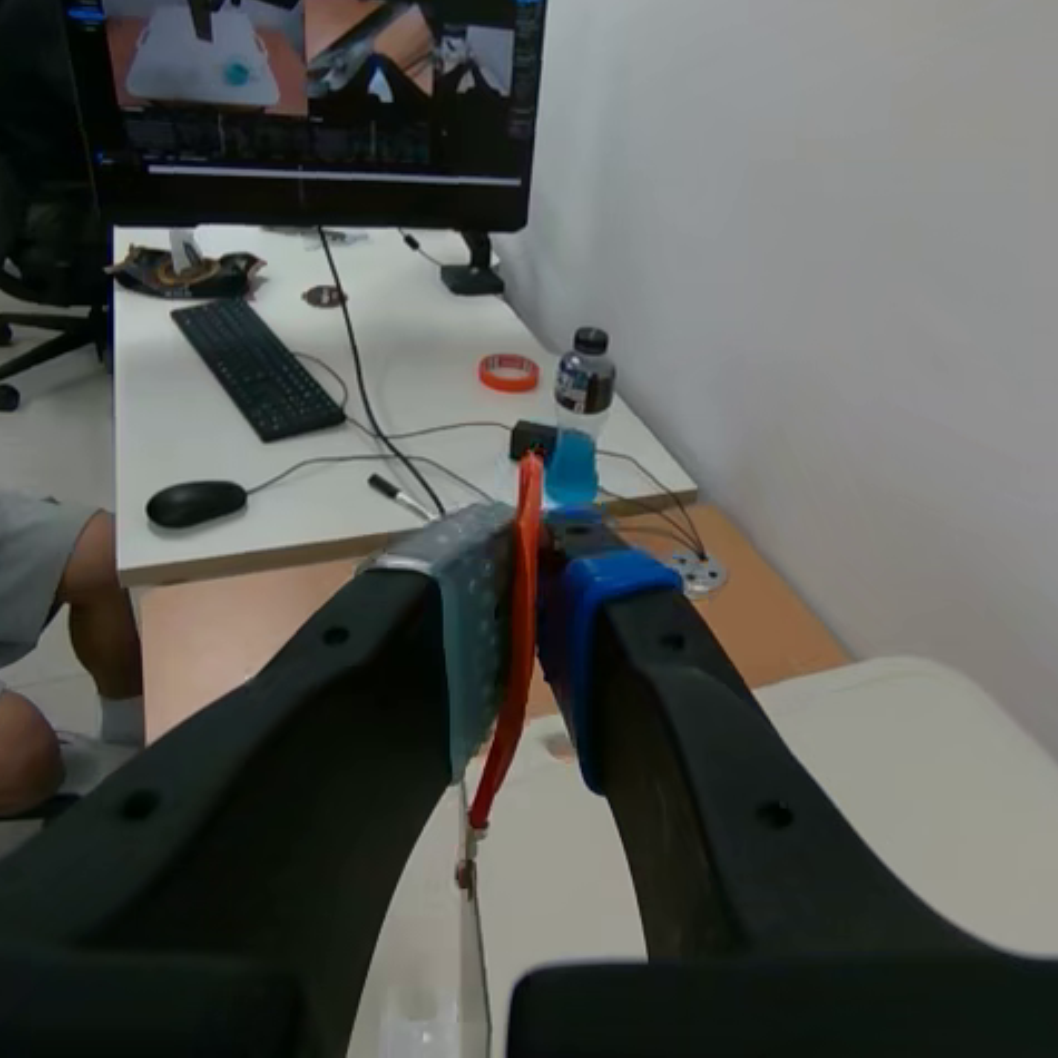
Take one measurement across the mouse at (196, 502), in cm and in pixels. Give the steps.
True span ≈ 9.6 cm
Endpoints: (151, 517), (239, 488)
Span in the image = sqrt((239 - 151)^2 + (517 - 488)^2) = 93 px
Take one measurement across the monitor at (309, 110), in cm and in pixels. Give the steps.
True span ≈ 59.3 cm
Endpoints: (81, 110), (535, 110)
Span in the image = 535 - 81 = 454 px
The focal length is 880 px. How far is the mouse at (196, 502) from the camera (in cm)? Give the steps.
Distance from the camera = focal length * true span / span in the image = 880 * 9.6 / 93 = 90.8 cm
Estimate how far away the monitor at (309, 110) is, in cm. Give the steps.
Distance from the camera = focal length * true span / span in the image = 880 * 59.3 / 454 = 114.9 cm
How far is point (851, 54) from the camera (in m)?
0.82
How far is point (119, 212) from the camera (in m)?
1.17
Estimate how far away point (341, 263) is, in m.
1.59
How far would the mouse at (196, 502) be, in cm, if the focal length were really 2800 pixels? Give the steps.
Distance from the camera = focal length * true span / span in the image = 2800 * 9.6 / 93 = 289.0 cm
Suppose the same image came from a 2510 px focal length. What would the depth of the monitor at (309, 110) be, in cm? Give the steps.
Distance from the camera = focal length * true span / span in the image = 2510 * 59.3 / 454 = 327.8 cm
